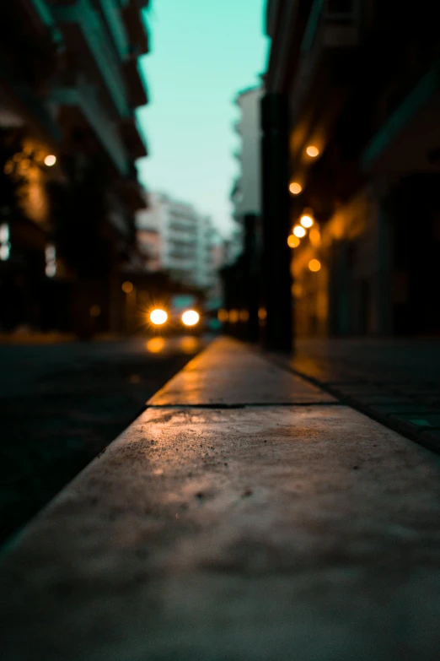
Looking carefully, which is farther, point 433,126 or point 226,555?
point 433,126

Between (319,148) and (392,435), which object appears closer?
(392,435)

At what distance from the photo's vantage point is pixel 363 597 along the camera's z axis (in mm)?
986

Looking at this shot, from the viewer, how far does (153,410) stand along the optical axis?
2828 mm

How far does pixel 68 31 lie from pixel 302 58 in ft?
28.9

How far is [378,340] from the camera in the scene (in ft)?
46.4

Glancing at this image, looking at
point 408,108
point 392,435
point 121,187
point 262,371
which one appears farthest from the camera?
point 121,187

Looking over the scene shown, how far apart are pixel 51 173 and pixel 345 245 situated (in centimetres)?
1117

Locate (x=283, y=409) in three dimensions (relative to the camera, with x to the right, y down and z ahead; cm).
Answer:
(30, 37, 280)

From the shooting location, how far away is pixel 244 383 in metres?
4.03

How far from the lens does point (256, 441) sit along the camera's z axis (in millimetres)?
2049

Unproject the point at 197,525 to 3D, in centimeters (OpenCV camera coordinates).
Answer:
(-5, 42, 126)

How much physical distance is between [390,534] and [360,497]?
22 cm

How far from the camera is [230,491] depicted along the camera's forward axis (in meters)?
1.48

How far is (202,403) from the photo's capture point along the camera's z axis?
3.01 m

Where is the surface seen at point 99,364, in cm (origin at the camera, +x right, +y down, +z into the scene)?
(-155, 43, 755)

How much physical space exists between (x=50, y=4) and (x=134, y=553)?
23659mm

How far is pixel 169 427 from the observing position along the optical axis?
93.0 inches

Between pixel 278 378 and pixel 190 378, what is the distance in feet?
2.20

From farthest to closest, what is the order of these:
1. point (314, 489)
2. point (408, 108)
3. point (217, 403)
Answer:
point (408, 108) → point (217, 403) → point (314, 489)

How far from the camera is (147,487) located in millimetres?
1535

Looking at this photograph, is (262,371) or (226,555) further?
(262,371)

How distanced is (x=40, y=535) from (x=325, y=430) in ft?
4.22
